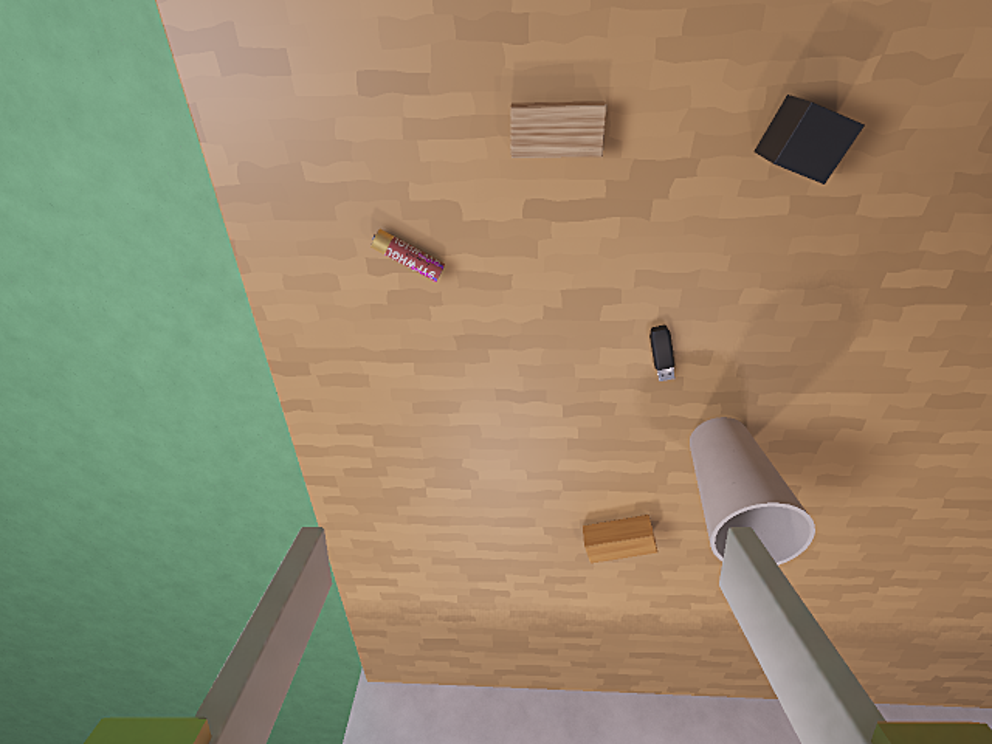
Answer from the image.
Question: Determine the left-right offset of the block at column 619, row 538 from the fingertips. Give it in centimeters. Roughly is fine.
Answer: 10 cm to the right

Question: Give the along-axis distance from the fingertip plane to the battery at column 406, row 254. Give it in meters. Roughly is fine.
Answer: 0.26 m

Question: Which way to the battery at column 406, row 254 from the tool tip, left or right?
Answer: Left

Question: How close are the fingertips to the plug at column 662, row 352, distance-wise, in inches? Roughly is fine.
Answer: 12 in

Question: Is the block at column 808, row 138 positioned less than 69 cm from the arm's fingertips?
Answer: Yes

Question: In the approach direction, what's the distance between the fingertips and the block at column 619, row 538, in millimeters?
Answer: 303 mm

